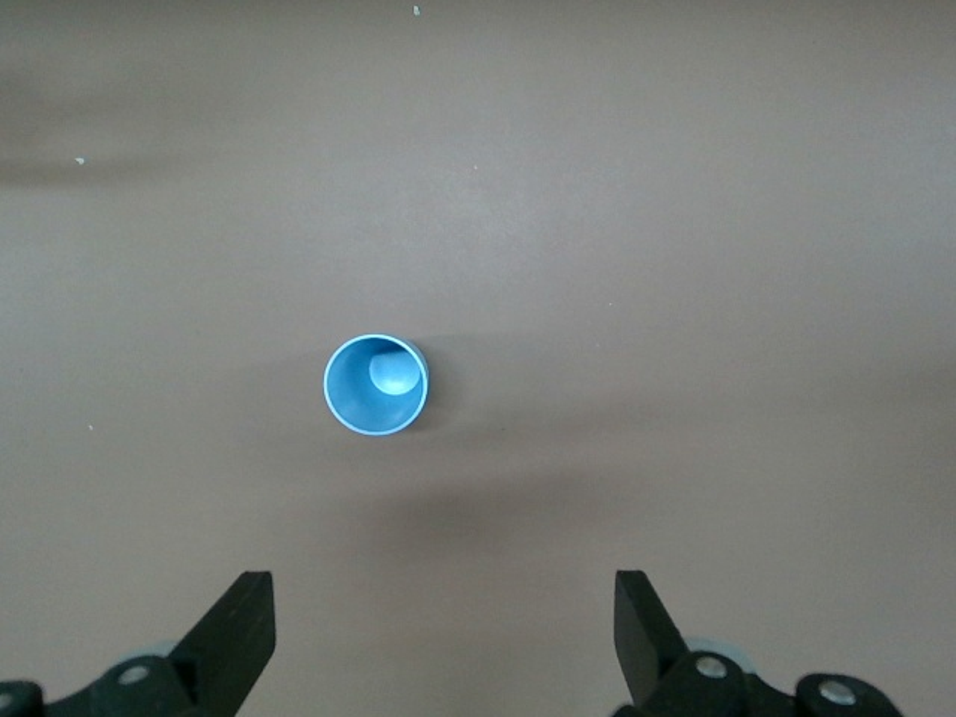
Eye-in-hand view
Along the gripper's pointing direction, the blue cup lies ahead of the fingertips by 38.8 cm.
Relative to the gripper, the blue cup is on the left.
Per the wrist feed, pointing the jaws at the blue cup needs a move up.
